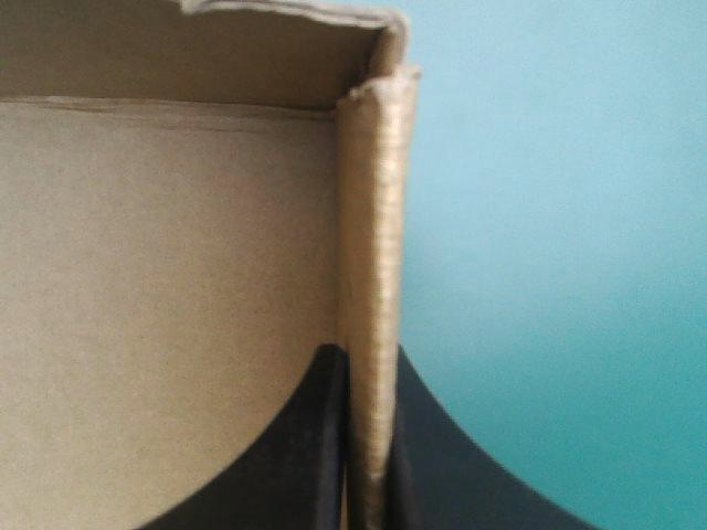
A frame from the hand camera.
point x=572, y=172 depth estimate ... 20 centimeters.
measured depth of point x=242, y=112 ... 16 centimeters.
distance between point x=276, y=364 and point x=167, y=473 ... 5 centimeters.
